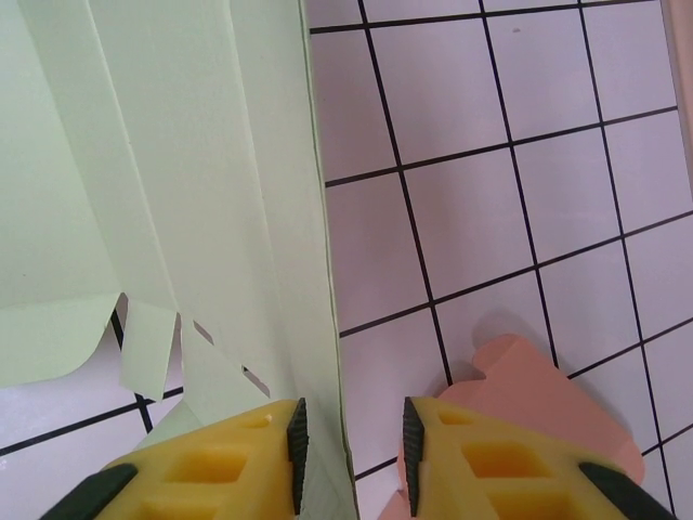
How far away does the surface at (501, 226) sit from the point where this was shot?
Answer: 33.2 centimeters
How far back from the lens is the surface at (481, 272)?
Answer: 32.7 centimeters
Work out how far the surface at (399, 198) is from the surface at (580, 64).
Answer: 20.9 centimeters
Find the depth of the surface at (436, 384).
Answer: 31.5 centimeters
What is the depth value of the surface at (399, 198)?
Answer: 30.3 centimeters
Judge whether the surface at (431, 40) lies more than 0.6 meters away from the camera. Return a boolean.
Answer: false
